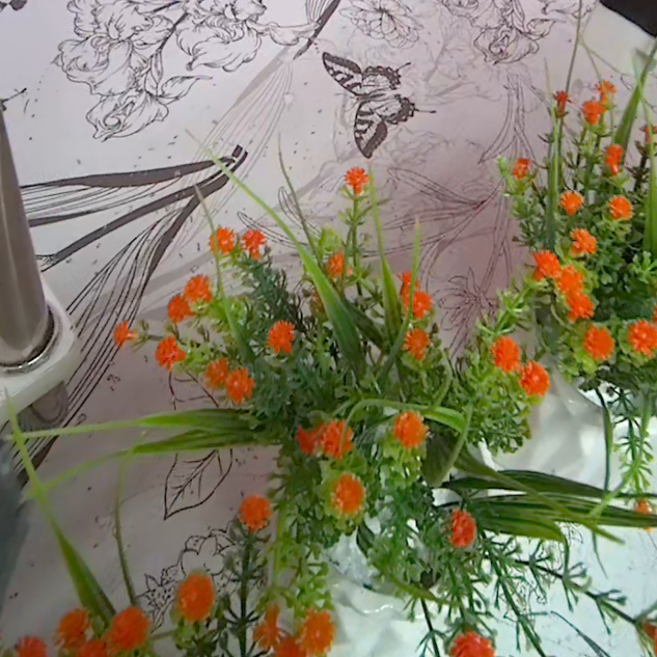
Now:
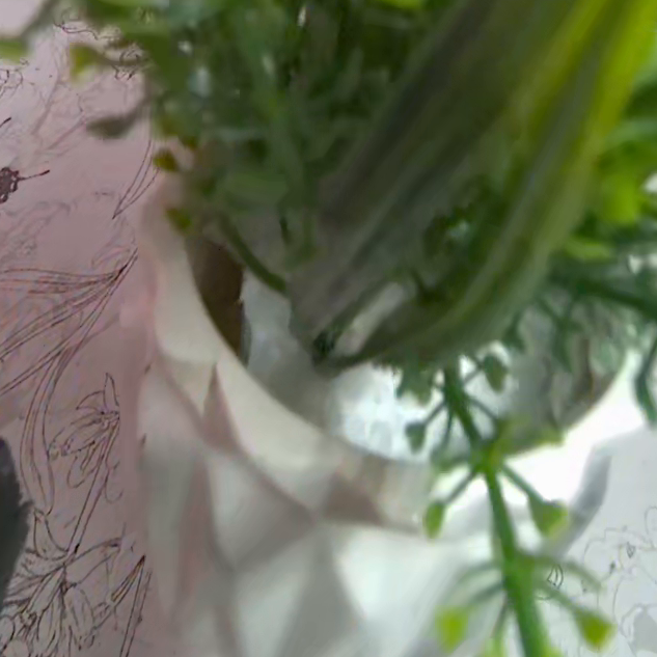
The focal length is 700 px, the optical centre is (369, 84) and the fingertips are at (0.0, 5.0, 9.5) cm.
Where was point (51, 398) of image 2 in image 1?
[432, 266]
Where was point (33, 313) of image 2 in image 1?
[422, 206]
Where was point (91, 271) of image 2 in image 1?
[462, 194]
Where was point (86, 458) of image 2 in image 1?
[454, 315]
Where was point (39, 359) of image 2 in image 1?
[425, 238]
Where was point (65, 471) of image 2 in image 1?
[440, 317]
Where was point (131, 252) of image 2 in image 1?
[489, 192]
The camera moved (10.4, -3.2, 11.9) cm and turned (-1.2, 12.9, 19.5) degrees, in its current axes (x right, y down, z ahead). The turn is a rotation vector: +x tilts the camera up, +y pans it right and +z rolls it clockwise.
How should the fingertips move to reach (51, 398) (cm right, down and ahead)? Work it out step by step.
Match in image 1: (432, 266)
Lens distortion: small
Without the rotation = (432, 266) rotated by (1.2, -12.9, -19.5) degrees = (331, 245)
Parallax in x = 331 - 51 = 280 px
Pixels from centre = 331 - 369 = -38 px
Depth = (focal length * move right - pixels from centre * move ahead) / parallax = (700 * 10.4 - (-38) * 11.9) / 280 = (7280 - (-452.2)) / 280 = 7732.2 / 280 = 27.6 cm
Right of the camera: about -12.5 cm
Down from the camera: about 11.6 cm
From the fingertips = (right, down, depth) - fingertips = (-12.5, 11.6, 27.6) - (0.0, 5.0, 9.5) = (-12.5, 6.6, 18.1) cm
Would the fingertips close on that exact spot? no
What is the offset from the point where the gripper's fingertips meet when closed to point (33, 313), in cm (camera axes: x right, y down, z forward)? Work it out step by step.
Match in image 1: (422, 206)
Lens distortion: small
Without the rotation = (422, 206) rotated by (1.2, -12.9, -19.5) degrees = (302, 193)
Parallax in x = 302 - 33 = 269 px
Pixels from centre = 302 - 369 = -67 px
Depth = (focal length * move right - pixels from centre * move ahead) / parallax = (700 * 10.4 - (-67) * 11.9) / 269 = (7280 - (-797.3)) / 269 = 8077.3 / 269 = 30.0 cm
Right of the camera: about -14.4 cm
Down from the camera: about 9.2 cm
From the fingertips = (right, down, depth) - fingertips = (-14.4, 9.2, 30.0) - (0.0, 5.0, 9.5) = (-14.4, 4.2, 20.5) cm
Would the fingertips close on that exact spot? no
